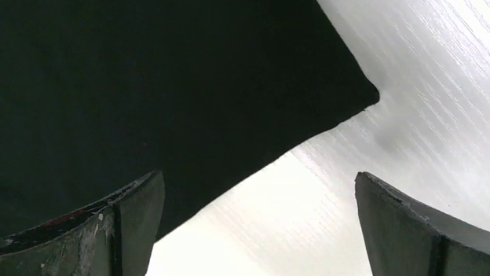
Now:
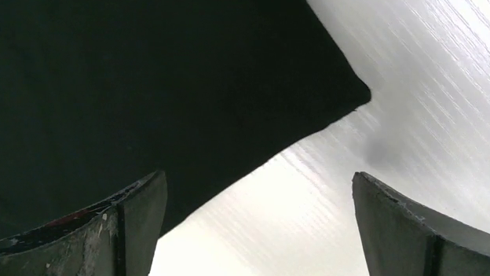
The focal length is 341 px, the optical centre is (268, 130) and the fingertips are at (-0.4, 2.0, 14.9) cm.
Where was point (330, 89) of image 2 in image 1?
[340, 89]
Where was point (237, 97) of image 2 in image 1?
[251, 96]
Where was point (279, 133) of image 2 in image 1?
[290, 131]
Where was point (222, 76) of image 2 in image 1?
[237, 76]
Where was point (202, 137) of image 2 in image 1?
[215, 134]
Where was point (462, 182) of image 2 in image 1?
[464, 180]
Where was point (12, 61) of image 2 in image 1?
[33, 59]
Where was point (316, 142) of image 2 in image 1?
[325, 140]
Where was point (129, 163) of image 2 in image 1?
[143, 159]
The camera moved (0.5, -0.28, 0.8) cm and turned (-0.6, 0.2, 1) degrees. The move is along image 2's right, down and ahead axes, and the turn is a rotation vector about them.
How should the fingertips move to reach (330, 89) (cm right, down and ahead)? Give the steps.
Match in image 1: (340, 89)
Lens distortion: small
Without the rotation = (340, 89) rotated by (0.6, -0.2, -1) degrees = (338, 84)
Parallax in x = 338 - 330 = 8 px, too small to triangulate
Depth by eye ≈ 14.7 cm
Right of the camera = (x - centre x) × depth / focal length = (330 - 268) × 14.7 / 341 = 2.7 cm
Down from the camera = (y - centre y) × depth / focal length = (89 - 130) × 14.7 / 341 = -1.8 cm
Offset = (right, down, depth) - fingertips = (2.7, -1.8, 14.7) - (-0.4, 2.0, 14.9) = (3.1, -3.8, -0.2) cm
Between the fingers? no
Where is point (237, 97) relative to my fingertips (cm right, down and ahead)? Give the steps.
Match in image 1: (251, 96)
Lens distortion: small
Without the rotation = (251, 96) rotated by (0.6, -0.2, -1) degrees = (249, 93)
Parallax in x = 249 - 237 = 12 px
Pixels from centre = 249 - 268 = -19 px
Depth = (focal length × move right - pixels from centre × move ahead) / parallax = (341 × 0.5 - (-19) × 0.8) / 12 = (170.5 - (-15.2)) / 12 = 185.7 / 12 = 15.5 cm
Right of the camera = (x - centre x) × depth / focal length = (237 - 268) × 15.5 / 341 = -1.4 cm
Down from the camera = (y - centre y) × depth / focal length = (97 - 130) × 15.5 / 341 = -1.5 cm
Offset = (right, down, depth) - fingertips = (-1.4, -1.5, 15.5) - (-0.4, 2.0, 14.9) = (-1.0, -3.5, 0.6) cm
Between the fingers? no
